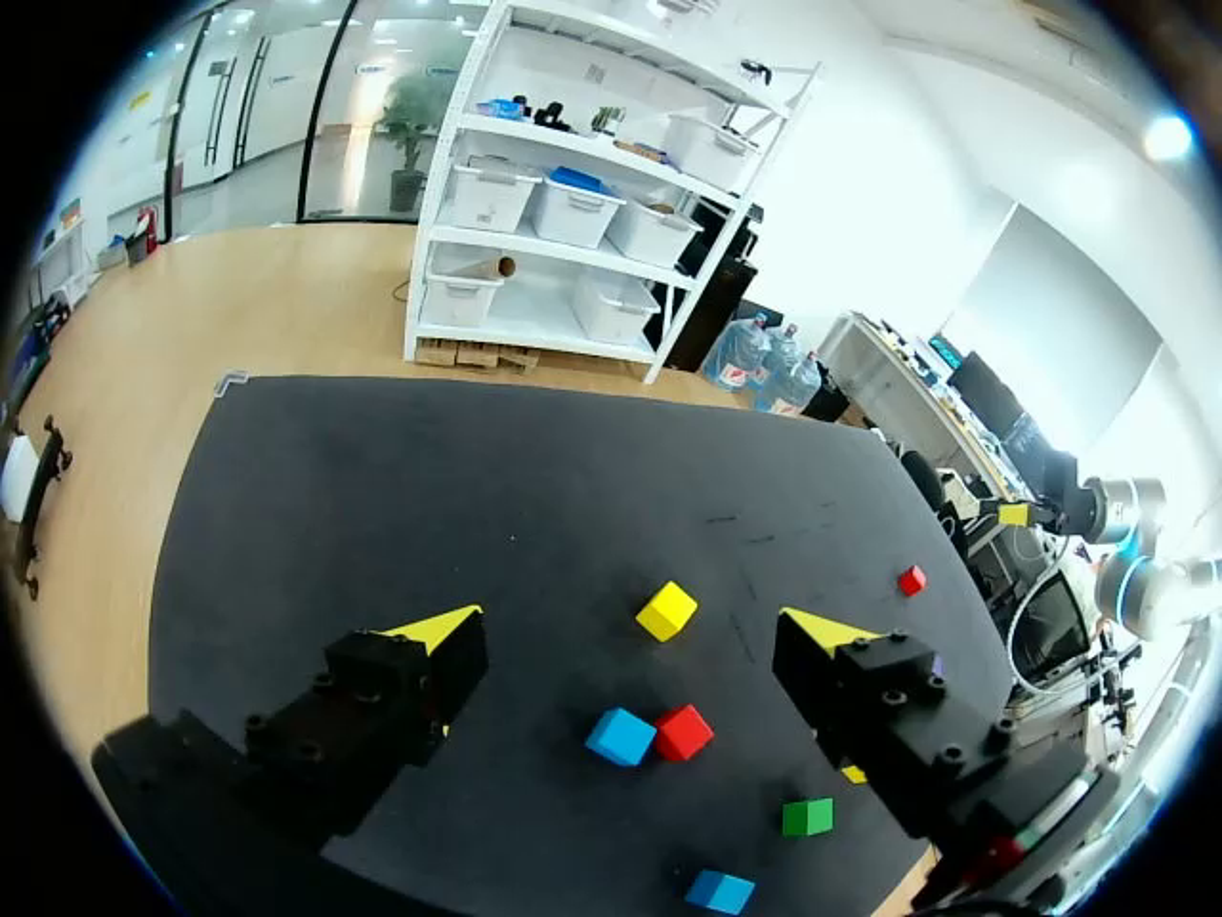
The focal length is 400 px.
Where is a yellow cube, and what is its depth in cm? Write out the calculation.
Location: (673, 606)
Opposite edges: (649, 633), (685, 592)
Apparent span = √((685 − 649)² + (633 − 592)²) = 55 px
True span ≈ 4.2 cm
Depth = focal length × true span ÷ apparent span = 400 × 4.2 ÷ 55 = 30.5 cm
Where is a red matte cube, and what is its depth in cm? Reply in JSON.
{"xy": [684, 734], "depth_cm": 22.3}
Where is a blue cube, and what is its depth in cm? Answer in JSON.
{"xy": [621, 736], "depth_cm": 20.9}
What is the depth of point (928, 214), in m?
1.778
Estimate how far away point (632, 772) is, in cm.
21.6
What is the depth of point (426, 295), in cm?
130.7
